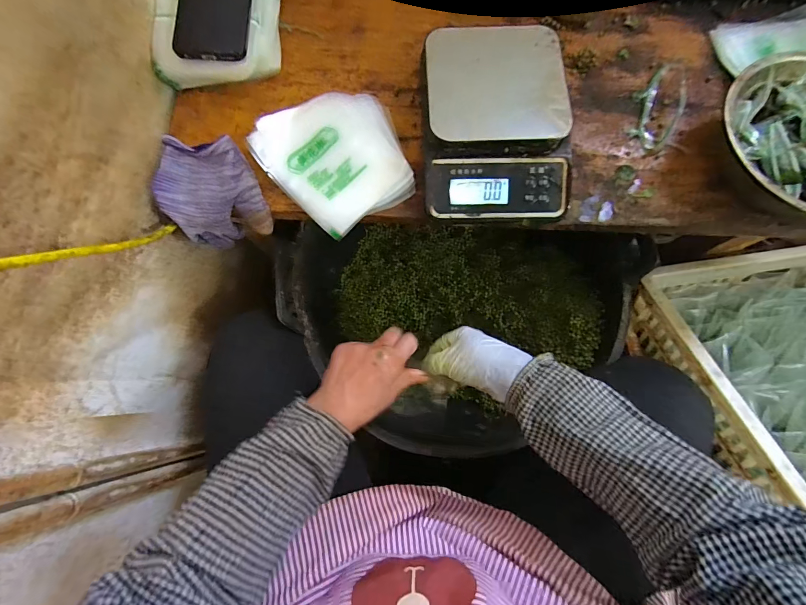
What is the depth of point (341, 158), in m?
0.387
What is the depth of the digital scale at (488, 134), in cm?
40.3
